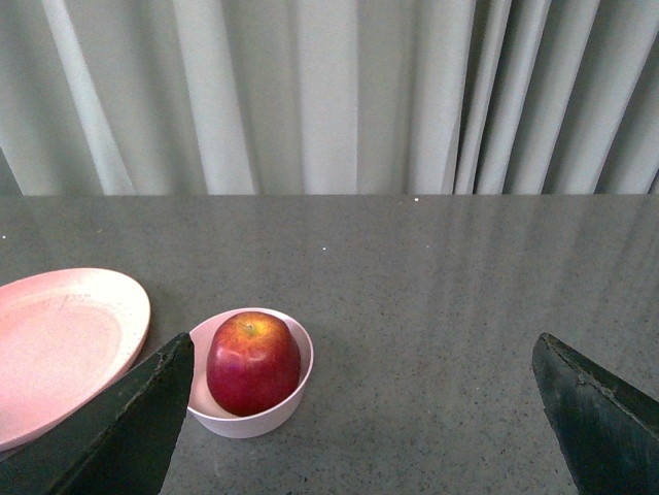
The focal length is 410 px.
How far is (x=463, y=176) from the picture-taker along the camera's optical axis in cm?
68.7

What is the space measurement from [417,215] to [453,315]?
24.6 centimetres

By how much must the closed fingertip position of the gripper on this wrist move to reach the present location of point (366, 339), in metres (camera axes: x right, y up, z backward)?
(0.030, -0.069, -0.330)

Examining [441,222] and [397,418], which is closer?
[397,418]

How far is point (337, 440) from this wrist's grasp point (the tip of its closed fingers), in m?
0.270

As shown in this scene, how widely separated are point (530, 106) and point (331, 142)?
1.037 feet

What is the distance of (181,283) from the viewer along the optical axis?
20.36 inches

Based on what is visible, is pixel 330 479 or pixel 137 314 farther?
pixel 137 314

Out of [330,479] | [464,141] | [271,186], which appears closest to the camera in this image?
[330,479]

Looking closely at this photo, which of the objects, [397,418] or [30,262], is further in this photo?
[30,262]

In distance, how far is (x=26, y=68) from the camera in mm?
636

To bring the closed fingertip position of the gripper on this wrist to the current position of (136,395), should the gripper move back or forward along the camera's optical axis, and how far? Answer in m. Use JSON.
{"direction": "back", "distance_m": 0.025}

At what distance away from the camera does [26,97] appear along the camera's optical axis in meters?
0.657

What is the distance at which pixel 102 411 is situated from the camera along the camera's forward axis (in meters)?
0.071

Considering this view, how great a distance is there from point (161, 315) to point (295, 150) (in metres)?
0.363

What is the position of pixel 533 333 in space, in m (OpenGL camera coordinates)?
(0.218, -0.087, -0.437)

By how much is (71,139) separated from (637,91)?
0.921m

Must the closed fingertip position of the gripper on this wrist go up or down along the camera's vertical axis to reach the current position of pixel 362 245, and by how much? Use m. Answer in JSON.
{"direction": "up", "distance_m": 0.032}

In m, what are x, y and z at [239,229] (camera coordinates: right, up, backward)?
(-0.139, 0.035, -0.630)

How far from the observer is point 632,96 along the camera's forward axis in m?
0.630

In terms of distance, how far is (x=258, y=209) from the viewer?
27.03 inches

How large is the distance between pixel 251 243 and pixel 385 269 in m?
0.198

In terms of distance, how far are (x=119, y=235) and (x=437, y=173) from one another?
0.511 m

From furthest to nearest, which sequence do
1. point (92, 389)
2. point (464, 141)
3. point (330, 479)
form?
point (464, 141) > point (92, 389) > point (330, 479)

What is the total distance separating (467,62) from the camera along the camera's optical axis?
23.07 inches

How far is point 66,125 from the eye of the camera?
682 mm

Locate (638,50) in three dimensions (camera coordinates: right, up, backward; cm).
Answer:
(43.1, 28.2, -56.7)
